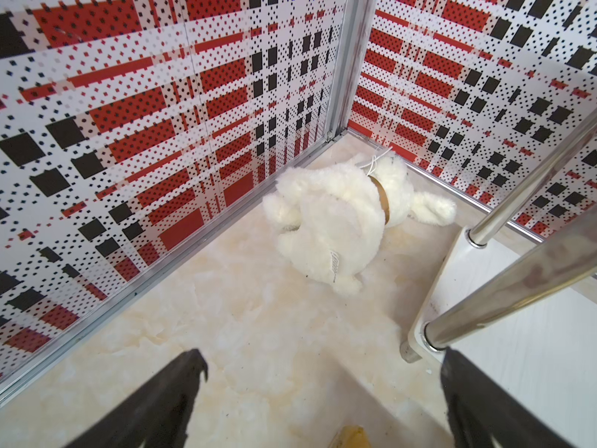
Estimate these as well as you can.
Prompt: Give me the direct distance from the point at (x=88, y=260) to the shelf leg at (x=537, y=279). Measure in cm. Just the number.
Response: 42.8

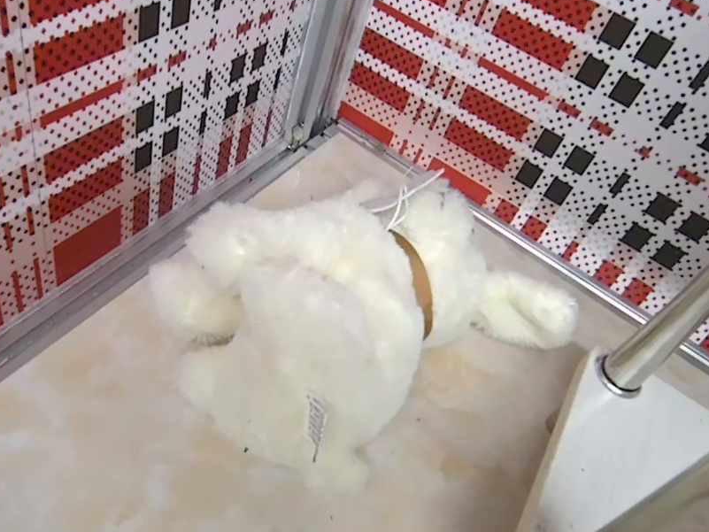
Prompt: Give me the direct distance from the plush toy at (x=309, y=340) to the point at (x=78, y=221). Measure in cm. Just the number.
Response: 23.3

